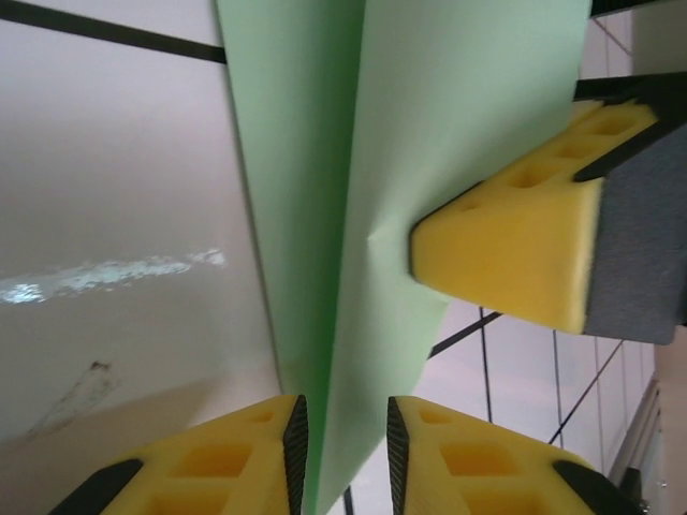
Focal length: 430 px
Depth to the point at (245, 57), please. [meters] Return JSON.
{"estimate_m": 0.106}
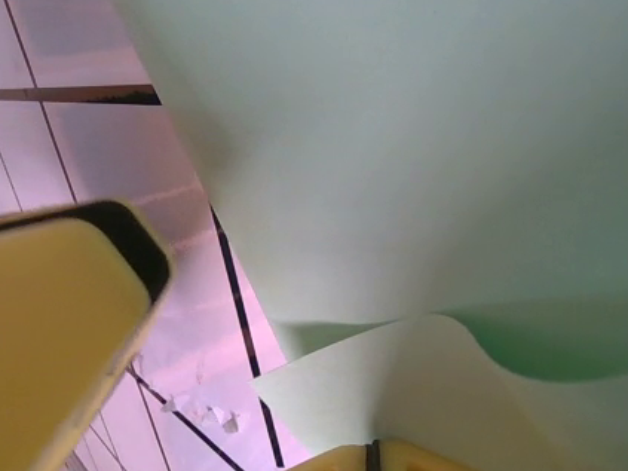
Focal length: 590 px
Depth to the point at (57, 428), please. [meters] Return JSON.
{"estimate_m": 0.066}
